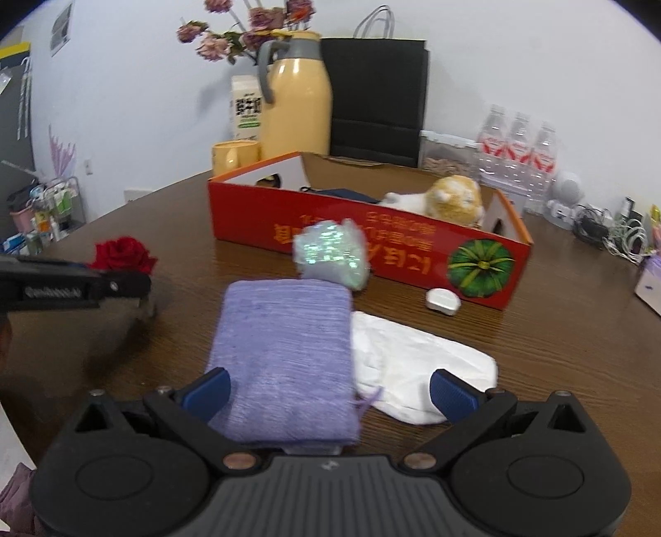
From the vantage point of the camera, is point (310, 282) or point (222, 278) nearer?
point (310, 282)

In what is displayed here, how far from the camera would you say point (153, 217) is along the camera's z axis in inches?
15.82

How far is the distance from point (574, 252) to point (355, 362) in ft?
1.660

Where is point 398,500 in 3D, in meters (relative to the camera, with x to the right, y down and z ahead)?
(0.012, 0.036, 0.045)

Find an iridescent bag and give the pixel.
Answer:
(330, 254)

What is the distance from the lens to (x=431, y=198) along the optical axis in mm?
295

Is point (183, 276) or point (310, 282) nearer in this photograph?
point (310, 282)

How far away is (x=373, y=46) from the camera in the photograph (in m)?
0.470

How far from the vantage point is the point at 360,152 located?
23.90 inches

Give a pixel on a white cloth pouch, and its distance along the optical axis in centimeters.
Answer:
[421, 364], 18.6 centimeters

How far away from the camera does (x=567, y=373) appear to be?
192 mm

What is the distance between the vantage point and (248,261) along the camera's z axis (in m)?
0.300

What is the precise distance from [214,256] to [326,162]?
0.862 feet

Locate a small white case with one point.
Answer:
(443, 300)

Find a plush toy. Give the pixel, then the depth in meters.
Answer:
(454, 200), 0.273 meters

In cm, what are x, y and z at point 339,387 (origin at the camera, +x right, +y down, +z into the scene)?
(0.4, 4.7, 15.8)

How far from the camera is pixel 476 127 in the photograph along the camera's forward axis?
56.8cm

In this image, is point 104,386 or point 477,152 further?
point 477,152

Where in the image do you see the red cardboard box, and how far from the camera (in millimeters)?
(372,244), 270 millimeters

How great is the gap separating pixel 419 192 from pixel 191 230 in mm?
333

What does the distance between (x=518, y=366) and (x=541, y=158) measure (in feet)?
1.839

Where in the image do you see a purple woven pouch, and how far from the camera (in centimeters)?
(285, 355), 17.5 centimeters

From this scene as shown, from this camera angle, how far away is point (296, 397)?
15.2 cm
